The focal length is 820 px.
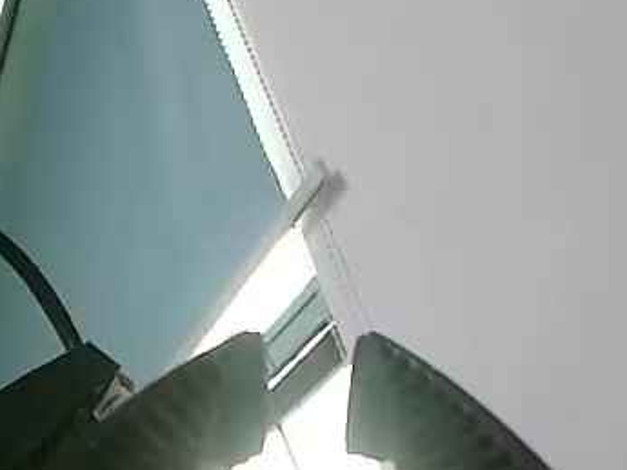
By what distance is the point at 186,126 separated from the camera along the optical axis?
158.8cm

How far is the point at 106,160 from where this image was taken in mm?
1968

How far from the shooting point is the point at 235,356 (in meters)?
0.12

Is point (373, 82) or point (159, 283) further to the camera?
point (159, 283)

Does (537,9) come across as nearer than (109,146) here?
Yes

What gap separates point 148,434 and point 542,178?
2.094ft

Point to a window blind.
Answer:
(102, 118)

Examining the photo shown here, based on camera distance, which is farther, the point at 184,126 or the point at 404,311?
the point at 184,126

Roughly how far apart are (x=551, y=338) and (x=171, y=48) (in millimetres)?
1172

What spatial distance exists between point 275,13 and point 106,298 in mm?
1043

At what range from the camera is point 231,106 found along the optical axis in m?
1.42

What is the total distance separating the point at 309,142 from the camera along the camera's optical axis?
104.0 centimetres

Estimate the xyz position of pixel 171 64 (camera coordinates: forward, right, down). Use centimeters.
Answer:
(164.5, -28.6, -34.5)

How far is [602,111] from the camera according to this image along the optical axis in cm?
64.5

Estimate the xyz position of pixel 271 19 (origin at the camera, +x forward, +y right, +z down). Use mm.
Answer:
(1127, -58, -301)

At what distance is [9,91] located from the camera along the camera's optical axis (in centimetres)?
275.8

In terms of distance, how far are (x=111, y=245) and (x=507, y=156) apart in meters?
1.35

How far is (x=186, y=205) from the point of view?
5.189 feet
